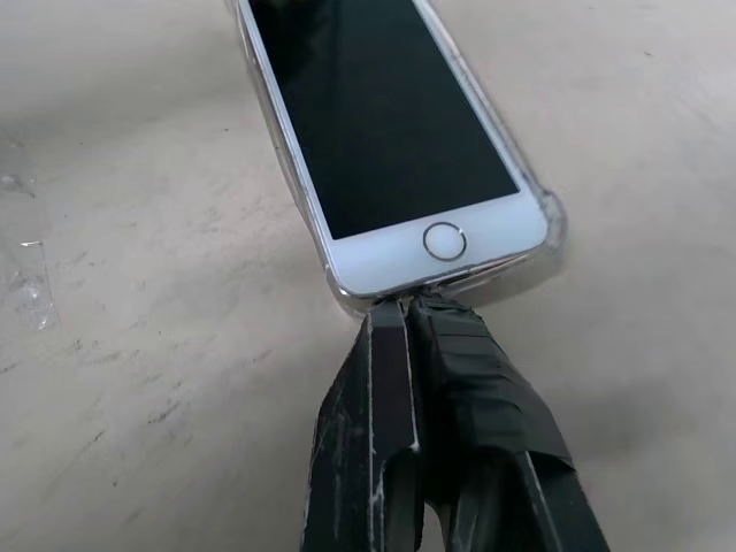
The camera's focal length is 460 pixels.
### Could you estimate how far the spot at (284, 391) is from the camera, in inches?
4.0 in

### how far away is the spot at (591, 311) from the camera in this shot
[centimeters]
11.2 cm

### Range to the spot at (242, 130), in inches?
5.0 in

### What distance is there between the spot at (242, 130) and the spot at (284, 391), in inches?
2.9 in

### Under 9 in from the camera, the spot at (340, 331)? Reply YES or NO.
YES

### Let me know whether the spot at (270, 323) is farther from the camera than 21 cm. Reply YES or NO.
NO

